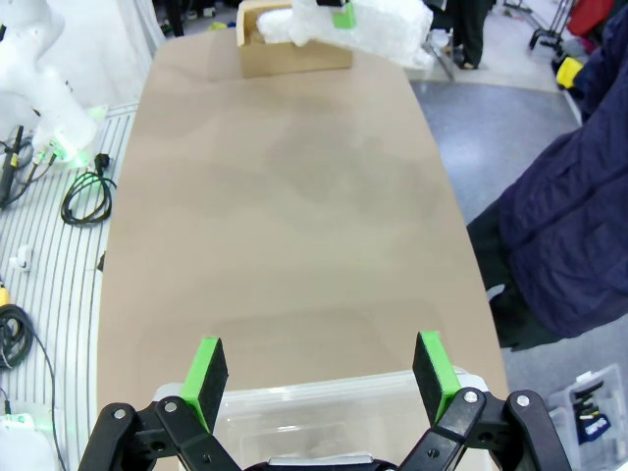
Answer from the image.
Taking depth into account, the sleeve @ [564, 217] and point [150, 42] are 226.9 centimetres apart.
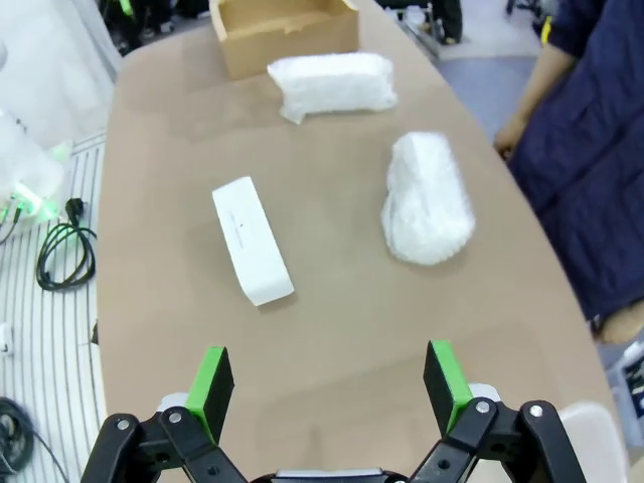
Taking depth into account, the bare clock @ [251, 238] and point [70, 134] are 184.5 centimetres apart.
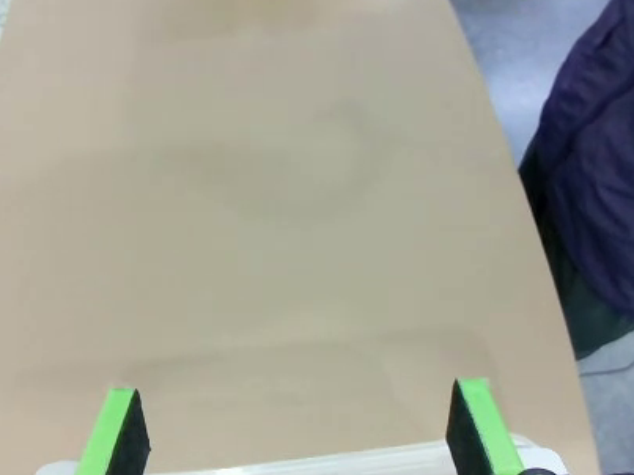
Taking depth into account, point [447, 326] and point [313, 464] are 17.5 centimetres apart.
